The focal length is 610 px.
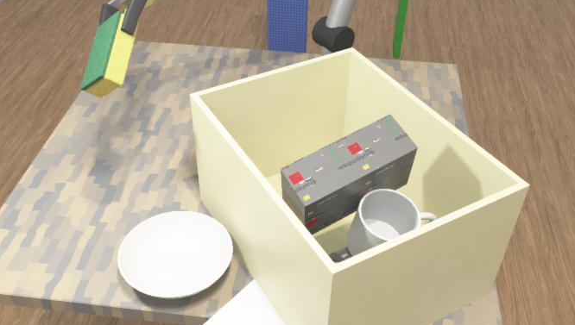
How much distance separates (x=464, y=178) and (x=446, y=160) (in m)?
0.040

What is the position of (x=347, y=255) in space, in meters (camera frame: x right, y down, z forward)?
(0.084, 0.131, 0.859)

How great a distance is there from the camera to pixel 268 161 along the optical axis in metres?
1.089

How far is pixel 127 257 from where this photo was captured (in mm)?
929

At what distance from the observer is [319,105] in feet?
3.522

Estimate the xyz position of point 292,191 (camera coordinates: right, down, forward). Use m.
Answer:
(0.006, 0.038, 0.786)

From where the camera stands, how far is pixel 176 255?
0.965 metres

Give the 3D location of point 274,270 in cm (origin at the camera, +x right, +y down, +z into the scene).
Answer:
(-1.7, 14.8, 83.5)

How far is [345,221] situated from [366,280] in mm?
321

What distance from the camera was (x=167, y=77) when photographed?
1.374 m

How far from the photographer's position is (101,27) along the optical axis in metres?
0.887

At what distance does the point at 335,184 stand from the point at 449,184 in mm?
227

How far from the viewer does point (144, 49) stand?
146.6 centimetres

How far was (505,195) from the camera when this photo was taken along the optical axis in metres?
0.767

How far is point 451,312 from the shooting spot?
894 millimetres

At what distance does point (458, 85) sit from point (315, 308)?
31.19 inches
